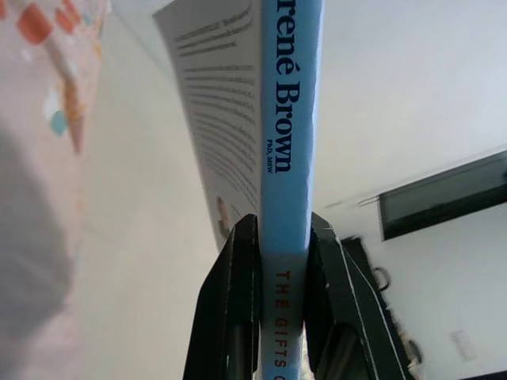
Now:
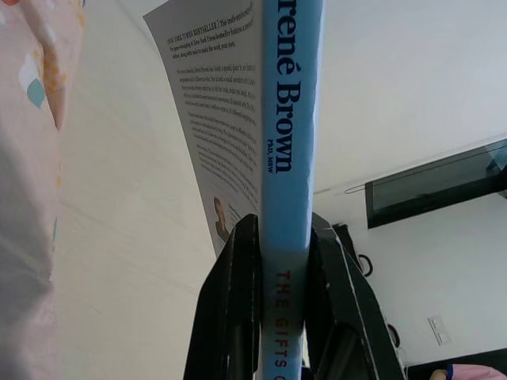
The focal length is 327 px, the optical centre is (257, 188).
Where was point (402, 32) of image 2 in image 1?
[406, 45]
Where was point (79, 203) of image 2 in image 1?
[97, 223]
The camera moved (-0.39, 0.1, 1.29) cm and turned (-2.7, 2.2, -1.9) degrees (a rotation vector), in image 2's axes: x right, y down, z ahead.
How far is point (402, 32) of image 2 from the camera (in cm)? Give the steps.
In image 1: (406, 45)
Lens distortion: small
Without the rotation = (406, 45) rotated by (2.7, -2.2, 1.9) degrees = (399, 34)
Parallax in x = 399 - 402 = -3 px, too small to triangulate
Depth ~ 90.4 cm
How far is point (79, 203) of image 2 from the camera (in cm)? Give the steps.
In image 1: (97, 223)
Lens distortion: small
Without the rotation = (97, 223) rotated by (2.7, -2.2, 1.9) degrees = (81, 202)
Parallax in x = 81 - 79 = 2 px, too small to triangulate
Depth ~ 37.1 cm
